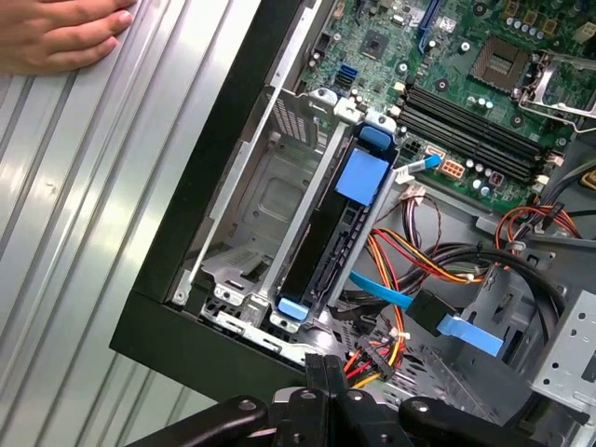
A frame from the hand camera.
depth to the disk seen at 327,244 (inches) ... 8.3
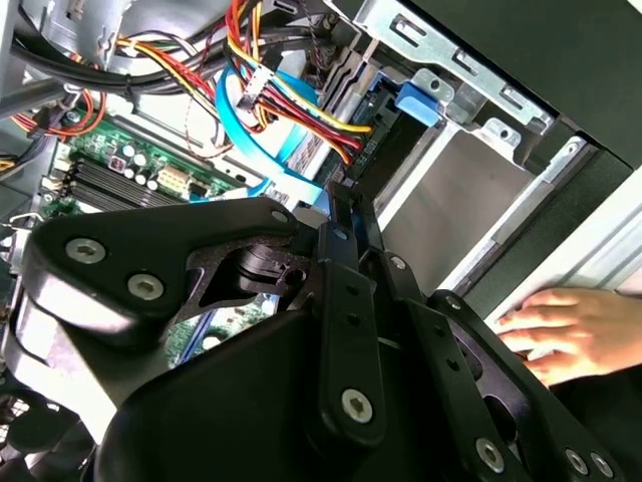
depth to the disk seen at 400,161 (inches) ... 6.6
